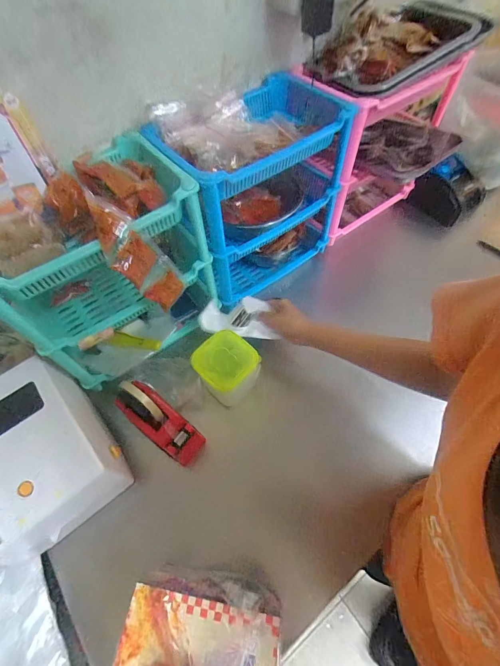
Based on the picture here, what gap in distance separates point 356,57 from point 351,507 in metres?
0.825

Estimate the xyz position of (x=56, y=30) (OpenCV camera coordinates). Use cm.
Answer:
(-22.7, -35.4, 37.1)

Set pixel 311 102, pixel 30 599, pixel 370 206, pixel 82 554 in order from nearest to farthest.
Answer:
pixel 30 599 → pixel 82 554 → pixel 311 102 → pixel 370 206

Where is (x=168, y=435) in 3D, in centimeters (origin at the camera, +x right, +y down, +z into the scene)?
(-13.5, 17.0, 52.5)

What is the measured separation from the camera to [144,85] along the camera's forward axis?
455 millimetres

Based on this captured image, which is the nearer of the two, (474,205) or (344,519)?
(344,519)

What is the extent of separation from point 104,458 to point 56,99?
481mm

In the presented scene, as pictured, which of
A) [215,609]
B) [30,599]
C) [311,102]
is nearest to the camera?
[215,609]

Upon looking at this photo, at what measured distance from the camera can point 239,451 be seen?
24.75 inches

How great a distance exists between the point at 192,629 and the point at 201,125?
647 mm

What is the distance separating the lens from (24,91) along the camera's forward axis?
39.2 centimetres

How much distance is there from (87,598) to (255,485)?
0.307m

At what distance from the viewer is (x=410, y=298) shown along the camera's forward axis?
3.573 ft

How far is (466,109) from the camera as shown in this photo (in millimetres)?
729

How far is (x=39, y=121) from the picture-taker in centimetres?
41.9

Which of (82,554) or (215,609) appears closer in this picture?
(215,609)

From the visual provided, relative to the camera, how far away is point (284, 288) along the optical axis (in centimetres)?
76.2

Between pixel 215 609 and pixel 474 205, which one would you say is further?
pixel 474 205

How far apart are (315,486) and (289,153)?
59.3cm

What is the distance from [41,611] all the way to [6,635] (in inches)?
1.69

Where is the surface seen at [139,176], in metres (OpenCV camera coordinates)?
(-0.165, -0.235, 0.475)

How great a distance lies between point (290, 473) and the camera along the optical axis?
0.626 m

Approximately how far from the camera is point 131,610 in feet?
1.220
